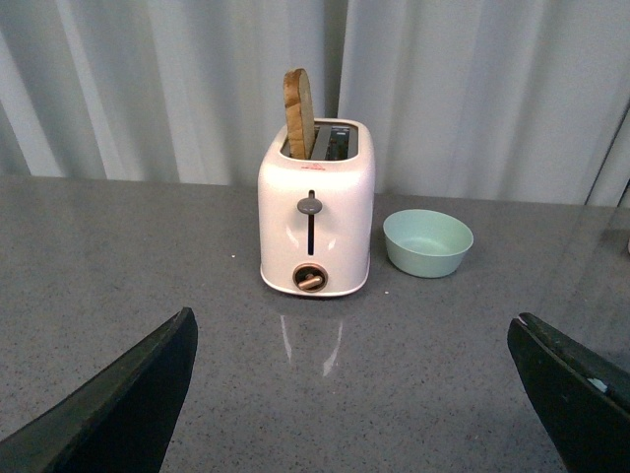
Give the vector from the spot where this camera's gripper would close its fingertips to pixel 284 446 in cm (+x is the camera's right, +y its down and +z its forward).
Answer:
(-3.3, 14.5, 21.6)

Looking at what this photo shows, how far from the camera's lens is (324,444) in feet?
1.050

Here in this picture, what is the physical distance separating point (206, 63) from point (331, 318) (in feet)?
1.527

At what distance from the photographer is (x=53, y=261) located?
1.762 feet

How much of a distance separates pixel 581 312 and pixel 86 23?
0.808 meters

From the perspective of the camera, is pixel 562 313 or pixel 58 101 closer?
pixel 562 313

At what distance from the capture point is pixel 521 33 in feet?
1.900

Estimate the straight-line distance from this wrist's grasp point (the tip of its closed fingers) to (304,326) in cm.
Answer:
34.3

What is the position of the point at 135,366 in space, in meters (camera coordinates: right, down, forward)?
(-0.035, 0.024, 0.076)

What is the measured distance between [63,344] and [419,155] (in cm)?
59.2

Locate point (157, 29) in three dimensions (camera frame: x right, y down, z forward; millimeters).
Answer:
(-244, -331, 606)

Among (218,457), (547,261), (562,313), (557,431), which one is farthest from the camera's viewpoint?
(547,261)

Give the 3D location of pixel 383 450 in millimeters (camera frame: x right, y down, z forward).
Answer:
(56, 169, 317)

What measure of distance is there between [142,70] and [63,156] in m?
0.252

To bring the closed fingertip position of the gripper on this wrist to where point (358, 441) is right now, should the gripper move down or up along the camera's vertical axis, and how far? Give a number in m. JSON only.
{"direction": "down", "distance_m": 0.144}

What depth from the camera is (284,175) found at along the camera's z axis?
1.298ft

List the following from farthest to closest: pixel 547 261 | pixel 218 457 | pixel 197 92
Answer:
pixel 197 92 → pixel 547 261 → pixel 218 457

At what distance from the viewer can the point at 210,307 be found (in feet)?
1.510

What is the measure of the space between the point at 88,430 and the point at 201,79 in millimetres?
674

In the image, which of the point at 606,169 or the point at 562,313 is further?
the point at 606,169

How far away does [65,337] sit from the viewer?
0.417 meters

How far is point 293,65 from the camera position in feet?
2.012

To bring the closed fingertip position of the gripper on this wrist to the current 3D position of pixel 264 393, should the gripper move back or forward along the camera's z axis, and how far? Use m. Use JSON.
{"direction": "forward", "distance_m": 0.260}

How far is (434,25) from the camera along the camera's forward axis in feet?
1.889

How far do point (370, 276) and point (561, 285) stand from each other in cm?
24.9

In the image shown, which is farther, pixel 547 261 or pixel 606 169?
pixel 606 169

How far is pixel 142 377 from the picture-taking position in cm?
7.4
